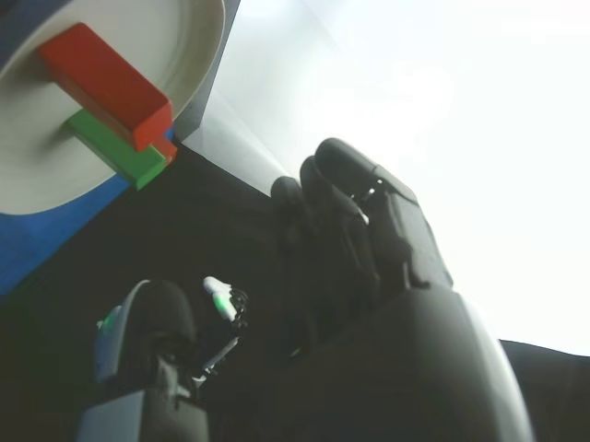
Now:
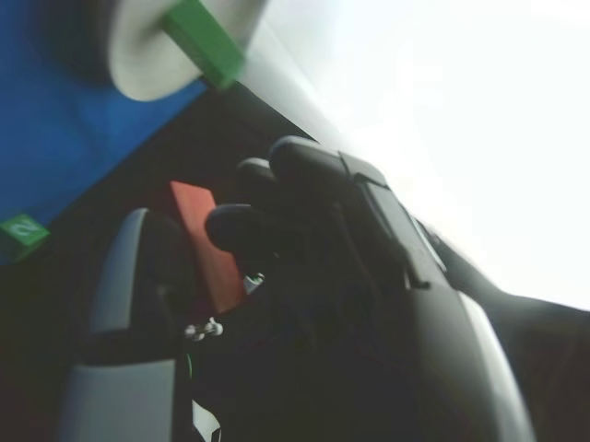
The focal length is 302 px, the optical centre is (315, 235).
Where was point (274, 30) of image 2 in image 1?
[225, 100]
